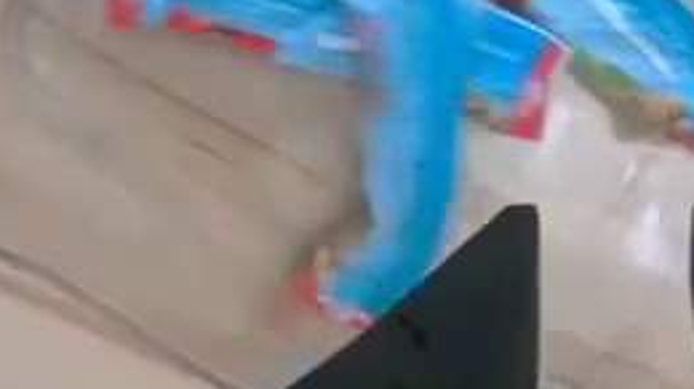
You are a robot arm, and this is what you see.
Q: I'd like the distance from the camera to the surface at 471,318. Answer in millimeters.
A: around 75 millimeters
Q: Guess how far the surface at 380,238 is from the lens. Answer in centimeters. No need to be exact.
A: around 26 centimeters
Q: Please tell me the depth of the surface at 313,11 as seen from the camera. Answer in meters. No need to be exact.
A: around 0.25 meters
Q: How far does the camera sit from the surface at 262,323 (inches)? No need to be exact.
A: around 11 inches
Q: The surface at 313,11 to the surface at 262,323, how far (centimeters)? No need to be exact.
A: around 10 centimeters
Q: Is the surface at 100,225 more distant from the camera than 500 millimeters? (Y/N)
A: N
